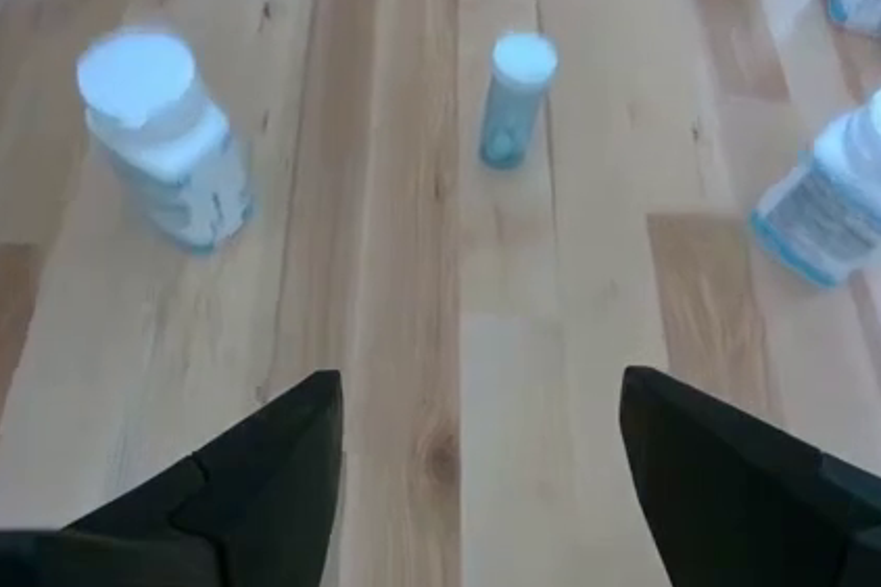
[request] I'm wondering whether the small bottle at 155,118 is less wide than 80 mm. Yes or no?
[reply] yes
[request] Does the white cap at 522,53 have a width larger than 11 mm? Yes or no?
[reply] yes
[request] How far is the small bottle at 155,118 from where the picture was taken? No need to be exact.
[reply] 223 mm, roughly.
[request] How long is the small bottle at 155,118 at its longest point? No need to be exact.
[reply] Approximately 89 mm.
